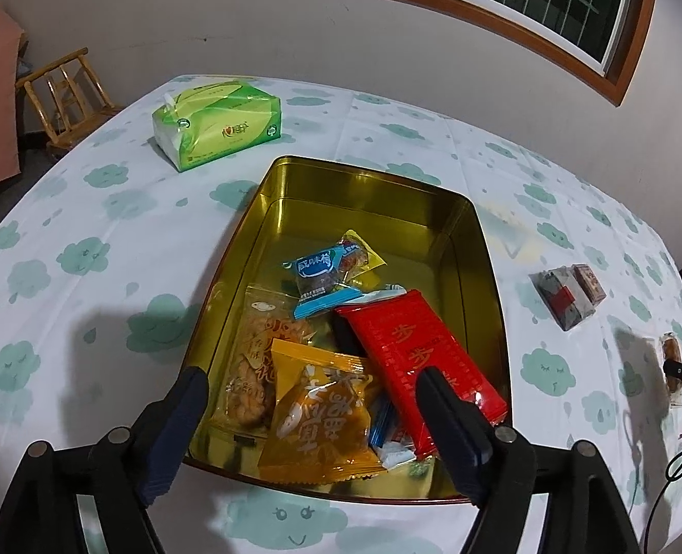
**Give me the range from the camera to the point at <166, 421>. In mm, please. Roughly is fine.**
65 millimeters

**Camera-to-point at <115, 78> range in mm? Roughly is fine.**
998 millimeters

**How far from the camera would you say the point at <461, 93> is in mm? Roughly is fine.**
995 millimeters

